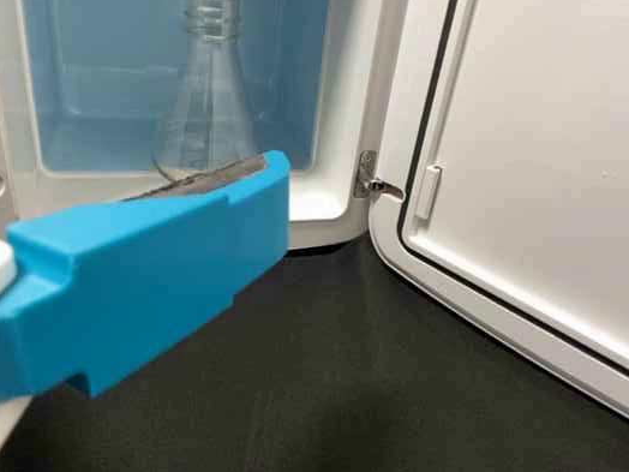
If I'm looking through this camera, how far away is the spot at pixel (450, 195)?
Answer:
31.6 centimetres
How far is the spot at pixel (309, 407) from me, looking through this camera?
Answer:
25.7 centimetres
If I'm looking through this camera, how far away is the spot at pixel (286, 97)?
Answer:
50.7 centimetres
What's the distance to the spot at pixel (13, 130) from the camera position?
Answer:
29.9 centimetres
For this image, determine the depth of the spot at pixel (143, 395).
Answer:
25.2 centimetres
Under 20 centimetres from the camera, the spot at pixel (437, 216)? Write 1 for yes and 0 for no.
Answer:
0
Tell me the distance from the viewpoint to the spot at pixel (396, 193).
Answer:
34.2 centimetres
